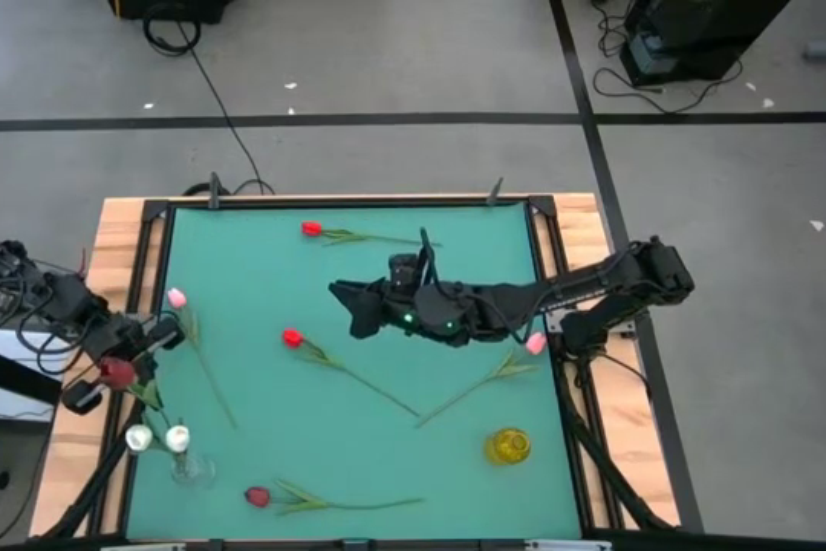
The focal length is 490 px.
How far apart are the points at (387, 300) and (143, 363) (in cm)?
36.6
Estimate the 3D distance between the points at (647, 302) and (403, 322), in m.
0.34
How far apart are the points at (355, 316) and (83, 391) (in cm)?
39.1
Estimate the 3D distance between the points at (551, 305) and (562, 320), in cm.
30.0
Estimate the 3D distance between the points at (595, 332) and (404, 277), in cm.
42.6
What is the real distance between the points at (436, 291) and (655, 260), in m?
0.32
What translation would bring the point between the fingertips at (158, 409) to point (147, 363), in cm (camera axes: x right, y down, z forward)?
-2.3, -6.3, 1.8
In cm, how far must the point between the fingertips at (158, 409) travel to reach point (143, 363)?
6.9
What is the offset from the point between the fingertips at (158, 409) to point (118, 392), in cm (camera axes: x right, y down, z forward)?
-6.6, -1.9, 1.9
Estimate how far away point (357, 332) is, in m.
0.67
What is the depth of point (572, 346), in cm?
91.4
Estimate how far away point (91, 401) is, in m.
0.72
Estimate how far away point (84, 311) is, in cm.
68.2
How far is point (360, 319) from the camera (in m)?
0.67
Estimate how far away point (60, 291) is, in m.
0.66
